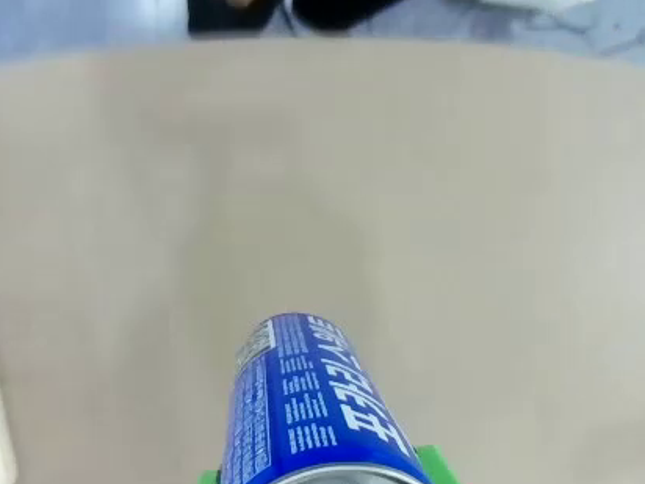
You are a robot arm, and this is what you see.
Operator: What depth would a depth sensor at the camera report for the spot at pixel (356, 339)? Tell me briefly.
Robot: About 34.9 centimetres from the camera.
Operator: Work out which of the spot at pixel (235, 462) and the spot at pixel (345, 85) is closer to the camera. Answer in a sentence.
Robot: The spot at pixel (235, 462) is the nearer one.
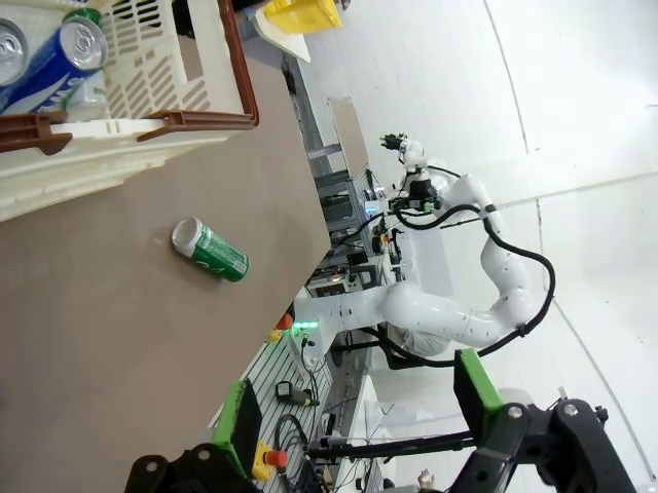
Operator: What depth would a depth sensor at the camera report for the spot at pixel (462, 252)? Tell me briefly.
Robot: About 430.2 centimetres from the camera.
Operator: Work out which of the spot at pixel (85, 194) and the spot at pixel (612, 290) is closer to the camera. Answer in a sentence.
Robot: The spot at pixel (85, 194) is the nearer one.
